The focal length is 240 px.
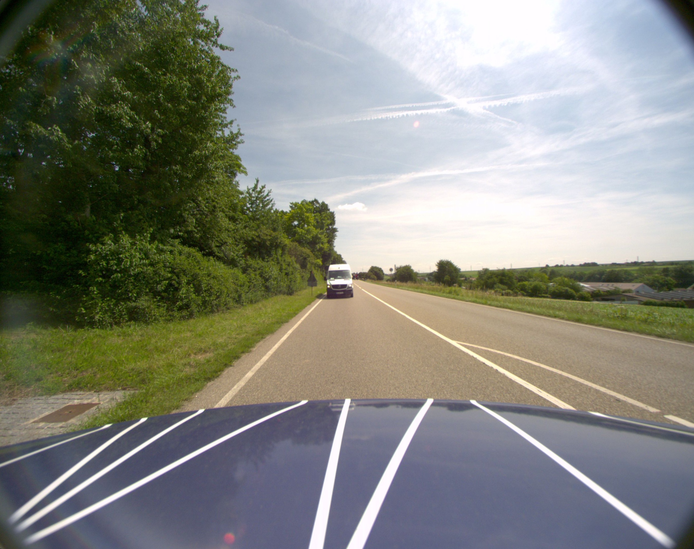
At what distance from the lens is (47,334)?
19.4 ft

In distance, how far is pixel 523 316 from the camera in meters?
10.00

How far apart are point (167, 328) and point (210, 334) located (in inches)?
62.1

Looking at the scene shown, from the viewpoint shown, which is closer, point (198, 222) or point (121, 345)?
point (121, 345)

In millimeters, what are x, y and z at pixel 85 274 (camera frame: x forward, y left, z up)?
(6609, 7120, 79)

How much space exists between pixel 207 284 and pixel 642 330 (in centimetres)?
1479

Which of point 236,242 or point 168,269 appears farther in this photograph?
point 236,242

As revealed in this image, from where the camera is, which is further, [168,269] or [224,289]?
[224,289]

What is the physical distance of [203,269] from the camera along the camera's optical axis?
380 inches

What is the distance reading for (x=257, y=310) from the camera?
38.4 ft

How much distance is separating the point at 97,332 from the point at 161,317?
57.7 inches

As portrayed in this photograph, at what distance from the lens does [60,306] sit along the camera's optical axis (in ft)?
20.7

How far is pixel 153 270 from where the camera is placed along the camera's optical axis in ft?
27.5

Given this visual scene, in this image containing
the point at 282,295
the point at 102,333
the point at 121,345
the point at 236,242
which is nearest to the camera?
the point at 121,345

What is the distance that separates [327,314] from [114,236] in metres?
7.55

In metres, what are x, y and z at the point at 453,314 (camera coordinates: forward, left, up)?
(10.48, -4.54, -1.58)

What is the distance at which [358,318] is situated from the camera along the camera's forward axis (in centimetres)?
963

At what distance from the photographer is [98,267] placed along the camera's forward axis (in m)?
6.39

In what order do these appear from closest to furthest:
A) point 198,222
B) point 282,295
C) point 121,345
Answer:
1. point 121,345
2. point 198,222
3. point 282,295

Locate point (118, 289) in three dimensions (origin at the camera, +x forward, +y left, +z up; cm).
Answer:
(663, 626, -34)

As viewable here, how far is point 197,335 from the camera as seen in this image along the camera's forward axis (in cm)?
673

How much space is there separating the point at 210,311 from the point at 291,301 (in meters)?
6.85

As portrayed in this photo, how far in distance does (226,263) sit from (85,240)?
861cm
